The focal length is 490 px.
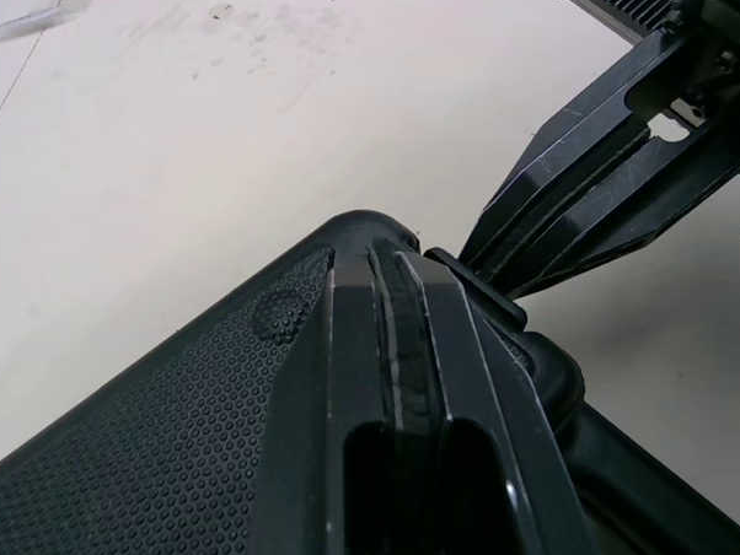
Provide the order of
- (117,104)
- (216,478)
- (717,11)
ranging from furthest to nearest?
(117,104)
(717,11)
(216,478)

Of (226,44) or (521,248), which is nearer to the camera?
(521,248)

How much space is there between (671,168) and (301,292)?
8.5cm

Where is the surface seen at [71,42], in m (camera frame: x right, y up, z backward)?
(-0.208, 0.164, -0.334)

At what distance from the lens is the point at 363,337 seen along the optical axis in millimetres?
63

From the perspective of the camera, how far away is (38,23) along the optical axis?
0.362 m

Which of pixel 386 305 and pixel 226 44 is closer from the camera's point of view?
pixel 386 305

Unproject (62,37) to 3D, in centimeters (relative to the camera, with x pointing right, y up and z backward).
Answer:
(-22.0, 17.2, -34.2)

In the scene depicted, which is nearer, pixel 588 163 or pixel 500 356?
pixel 500 356

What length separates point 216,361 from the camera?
0.098 metres

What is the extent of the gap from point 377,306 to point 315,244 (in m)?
0.048

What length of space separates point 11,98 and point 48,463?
30.5 cm

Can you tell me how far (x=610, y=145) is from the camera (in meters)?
0.102

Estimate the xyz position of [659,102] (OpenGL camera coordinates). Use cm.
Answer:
(6.7, 4.1, -10.9)

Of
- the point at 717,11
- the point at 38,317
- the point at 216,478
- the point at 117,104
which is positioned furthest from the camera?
the point at 117,104

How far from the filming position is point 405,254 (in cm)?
8.6

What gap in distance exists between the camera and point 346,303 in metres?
0.068

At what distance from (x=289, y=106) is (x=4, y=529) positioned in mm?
205

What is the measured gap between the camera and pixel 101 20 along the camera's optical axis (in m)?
0.345

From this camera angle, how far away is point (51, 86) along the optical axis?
304mm

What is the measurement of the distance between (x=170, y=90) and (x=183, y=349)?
22.2 cm

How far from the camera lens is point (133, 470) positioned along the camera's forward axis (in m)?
0.089

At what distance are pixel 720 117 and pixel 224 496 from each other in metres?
0.130
